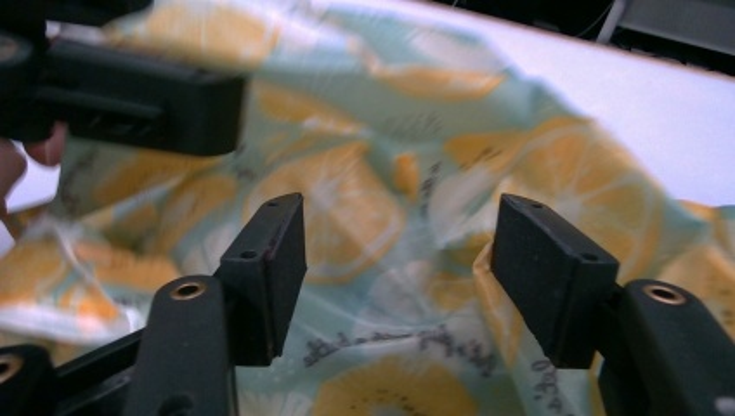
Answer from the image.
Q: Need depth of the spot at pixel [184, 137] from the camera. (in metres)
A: Roughly 0.076 m.
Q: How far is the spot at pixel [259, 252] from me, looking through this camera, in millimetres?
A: Roughly 69 mm.
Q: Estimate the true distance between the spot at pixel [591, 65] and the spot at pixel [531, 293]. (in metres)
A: Roughly 0.334 m.
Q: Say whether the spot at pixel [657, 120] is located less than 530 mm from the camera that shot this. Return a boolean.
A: True
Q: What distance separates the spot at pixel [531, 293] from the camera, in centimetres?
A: Roughly 8.1 cm.
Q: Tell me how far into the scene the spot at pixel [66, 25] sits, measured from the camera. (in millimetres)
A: Roughly 123 mm.
